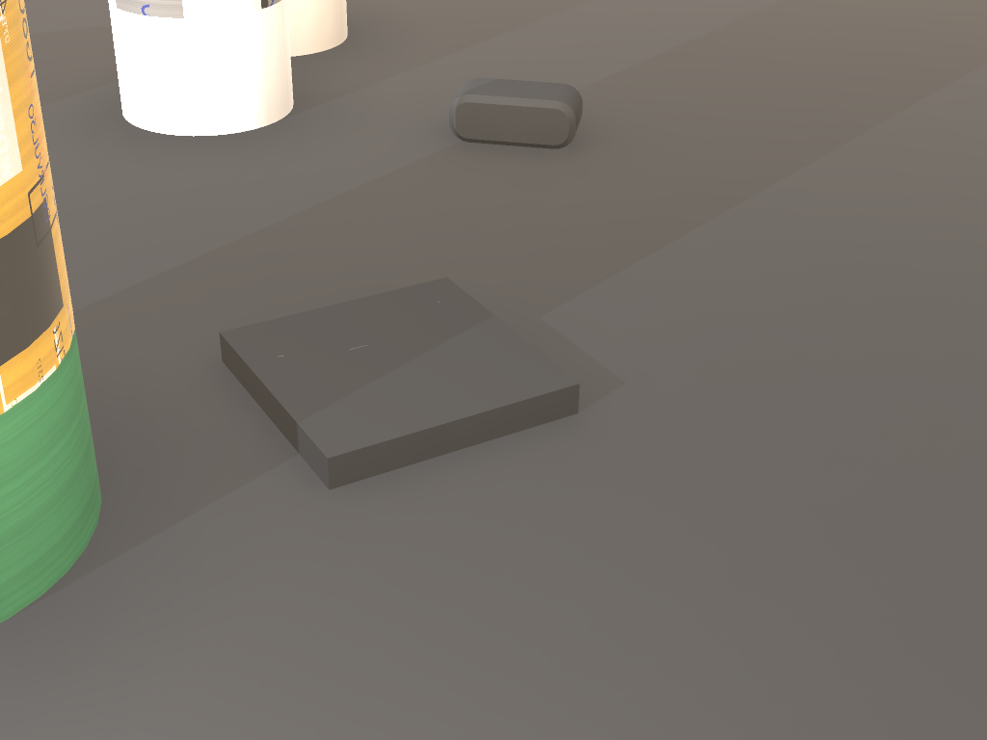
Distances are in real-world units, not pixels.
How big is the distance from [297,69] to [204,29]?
8.4cm

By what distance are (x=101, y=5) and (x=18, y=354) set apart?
1.348 feet

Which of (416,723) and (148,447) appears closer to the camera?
(416,723)

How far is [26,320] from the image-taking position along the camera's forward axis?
23.1cm

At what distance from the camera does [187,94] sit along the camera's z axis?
1.484ft

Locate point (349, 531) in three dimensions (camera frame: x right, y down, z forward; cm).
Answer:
(-2.9, 3.2, 26.9)

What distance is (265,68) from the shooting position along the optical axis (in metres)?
0.46

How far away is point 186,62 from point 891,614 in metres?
0.30

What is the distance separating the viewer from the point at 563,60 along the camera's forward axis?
0.54 m

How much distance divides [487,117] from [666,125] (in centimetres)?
6.7

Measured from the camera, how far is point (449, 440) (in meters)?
0.29

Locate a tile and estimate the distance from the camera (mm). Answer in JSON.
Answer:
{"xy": [395, 380], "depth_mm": 305}

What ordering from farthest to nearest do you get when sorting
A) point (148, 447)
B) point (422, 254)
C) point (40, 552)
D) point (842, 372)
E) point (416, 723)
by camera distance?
point (422, 254), point (842, 372), point (148, 447), point (40, 552), point (416, 723)

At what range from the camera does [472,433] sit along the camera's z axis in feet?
0.97

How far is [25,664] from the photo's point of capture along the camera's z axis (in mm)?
235

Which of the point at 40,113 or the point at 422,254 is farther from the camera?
the point at 422,254

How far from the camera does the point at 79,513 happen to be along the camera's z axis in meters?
0.26

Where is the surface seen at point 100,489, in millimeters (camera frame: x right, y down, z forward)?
(-81, 25, 280)
